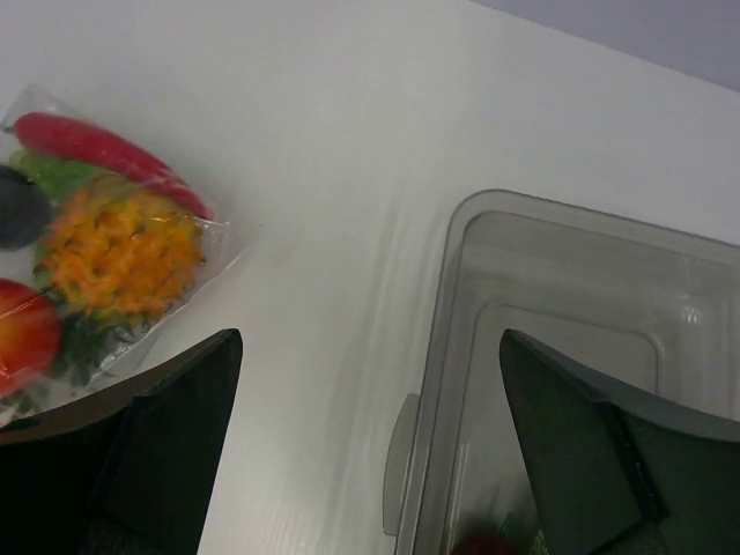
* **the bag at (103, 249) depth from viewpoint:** 292 millimetres
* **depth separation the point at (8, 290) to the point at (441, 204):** 162 millimetres
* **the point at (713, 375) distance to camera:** 429 millimetres
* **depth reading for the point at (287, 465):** 371 millimetres
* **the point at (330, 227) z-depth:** 421 millimetres
